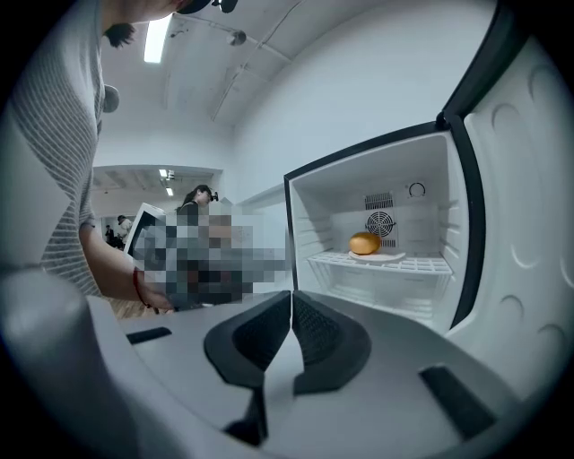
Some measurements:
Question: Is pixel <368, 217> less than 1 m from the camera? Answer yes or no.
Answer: Yes.

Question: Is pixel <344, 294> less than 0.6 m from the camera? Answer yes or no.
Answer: Yes.

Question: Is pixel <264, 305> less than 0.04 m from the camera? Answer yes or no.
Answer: No.

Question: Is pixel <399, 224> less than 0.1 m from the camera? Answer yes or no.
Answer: No.

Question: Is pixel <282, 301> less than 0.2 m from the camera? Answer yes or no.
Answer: Yes.

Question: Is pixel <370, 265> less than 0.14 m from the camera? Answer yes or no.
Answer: No.

